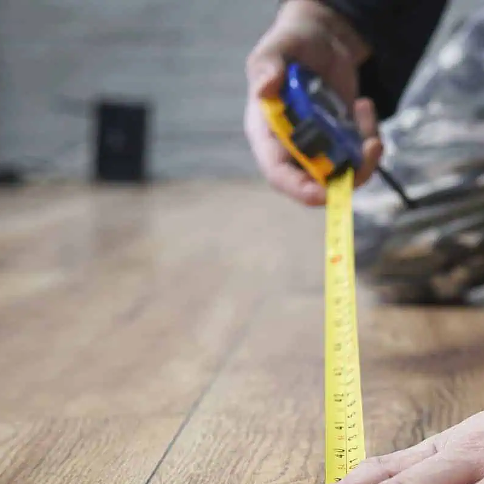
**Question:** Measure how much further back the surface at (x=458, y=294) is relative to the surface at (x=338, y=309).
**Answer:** about 15.5 in

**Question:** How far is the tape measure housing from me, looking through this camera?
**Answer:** about 36.4 in

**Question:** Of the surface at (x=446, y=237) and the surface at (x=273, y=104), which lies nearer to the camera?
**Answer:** the surface at (x=273, y=104)

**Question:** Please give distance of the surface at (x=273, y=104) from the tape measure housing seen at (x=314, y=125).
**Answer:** about 1.1 in

